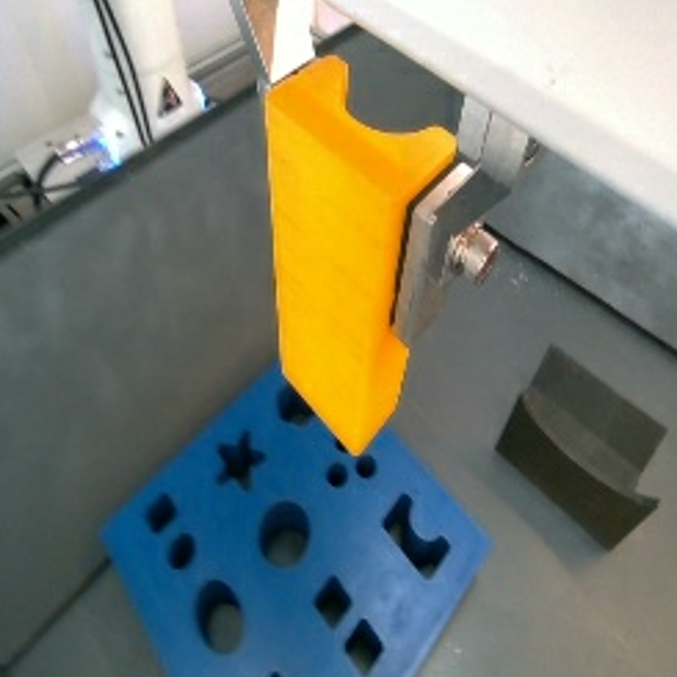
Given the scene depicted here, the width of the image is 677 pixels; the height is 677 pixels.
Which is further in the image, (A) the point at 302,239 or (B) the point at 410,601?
(B) the point at 410,601

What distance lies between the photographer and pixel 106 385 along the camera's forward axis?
1.246 feet

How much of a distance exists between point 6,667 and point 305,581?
0.818 ft

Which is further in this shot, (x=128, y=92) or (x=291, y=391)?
(x=128, y=92)

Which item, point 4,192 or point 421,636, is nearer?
point 421,636

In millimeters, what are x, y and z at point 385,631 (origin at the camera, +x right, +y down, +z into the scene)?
(35, 162, 318)

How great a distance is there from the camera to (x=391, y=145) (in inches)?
5.00

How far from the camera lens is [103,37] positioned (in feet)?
1.609

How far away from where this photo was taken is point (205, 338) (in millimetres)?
433

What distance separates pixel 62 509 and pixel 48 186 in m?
0.404

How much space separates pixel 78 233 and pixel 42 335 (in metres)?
0.072

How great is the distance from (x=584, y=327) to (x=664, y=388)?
3.71 inches

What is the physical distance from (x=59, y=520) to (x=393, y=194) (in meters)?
0.378

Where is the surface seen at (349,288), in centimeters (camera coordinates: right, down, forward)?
(0.4, -1.2, 14.4)

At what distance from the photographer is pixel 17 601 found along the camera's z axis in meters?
0.341

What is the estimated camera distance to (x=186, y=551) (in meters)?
0.360

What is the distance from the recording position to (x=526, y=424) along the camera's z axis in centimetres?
40.4

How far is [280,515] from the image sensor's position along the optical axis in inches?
14.82

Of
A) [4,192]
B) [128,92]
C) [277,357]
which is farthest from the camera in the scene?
[4,192]

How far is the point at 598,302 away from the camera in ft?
1.813

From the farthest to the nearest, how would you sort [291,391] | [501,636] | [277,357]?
[277,357], [291,391], [501,636]

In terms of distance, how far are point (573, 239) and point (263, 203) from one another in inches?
15.50

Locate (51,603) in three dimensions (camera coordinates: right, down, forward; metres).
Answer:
(-0.243, 0.168, 0.354)
